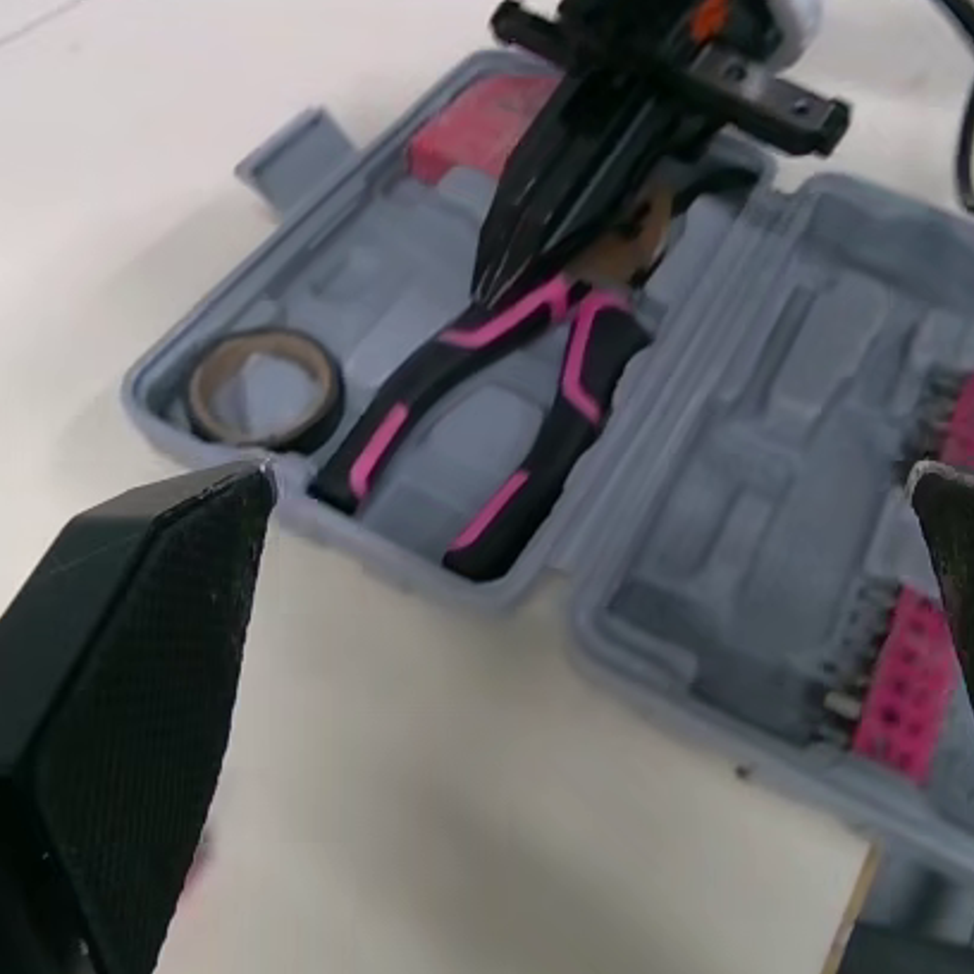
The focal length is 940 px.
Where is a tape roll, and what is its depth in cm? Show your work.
Pixel: (225, 364)
Endpoints: (187, 390), (342, 390)
Apparent size = 342 - 187 = 155 px
True size ≈ 4.2 cm
Distance = focal length * true size / apparent size = 940 * 4.2 / 155 = 25.5 cm
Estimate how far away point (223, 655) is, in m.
0.086
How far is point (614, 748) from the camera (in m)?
0.211
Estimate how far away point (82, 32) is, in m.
0.376
